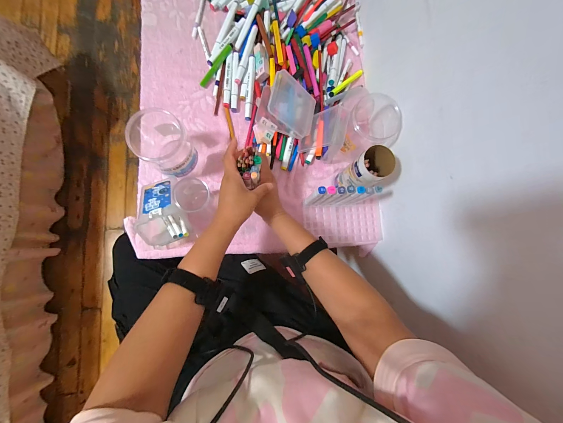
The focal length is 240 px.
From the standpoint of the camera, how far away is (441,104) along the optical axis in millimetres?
396

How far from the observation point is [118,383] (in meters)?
0.269

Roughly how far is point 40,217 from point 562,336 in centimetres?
135.6

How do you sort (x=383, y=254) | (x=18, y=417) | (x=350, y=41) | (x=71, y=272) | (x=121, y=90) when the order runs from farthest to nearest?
(x=121, y=90), (x=71, y=272), (x=18, y=417), (x=350, y=41), (x=383, y=254)

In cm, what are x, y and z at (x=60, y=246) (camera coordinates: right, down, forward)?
(-91.6, 14.4, 101.3)

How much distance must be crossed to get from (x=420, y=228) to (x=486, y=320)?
166 mm

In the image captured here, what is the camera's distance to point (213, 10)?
0.651 meters

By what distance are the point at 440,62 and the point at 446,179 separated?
193 millimetres

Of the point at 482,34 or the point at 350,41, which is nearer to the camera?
the point at 482,34

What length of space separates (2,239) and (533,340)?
1.237 m

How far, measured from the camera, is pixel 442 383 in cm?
22.7

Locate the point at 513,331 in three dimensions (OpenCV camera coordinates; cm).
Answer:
(28.8, 14.9, 30.3)

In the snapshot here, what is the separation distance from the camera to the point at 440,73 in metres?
0.398

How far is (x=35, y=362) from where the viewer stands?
0.874 metres

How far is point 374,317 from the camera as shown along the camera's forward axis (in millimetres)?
351

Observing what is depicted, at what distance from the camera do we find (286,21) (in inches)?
25.05

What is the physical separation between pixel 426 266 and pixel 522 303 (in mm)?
145

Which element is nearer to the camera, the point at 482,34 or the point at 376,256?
the point at 482,34

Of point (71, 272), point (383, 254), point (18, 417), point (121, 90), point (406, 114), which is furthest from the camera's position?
point (121, 90)

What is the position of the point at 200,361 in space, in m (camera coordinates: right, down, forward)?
(-0.156, 0.288, 0.469)

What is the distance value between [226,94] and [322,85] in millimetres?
239

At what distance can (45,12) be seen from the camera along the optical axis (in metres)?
1.233
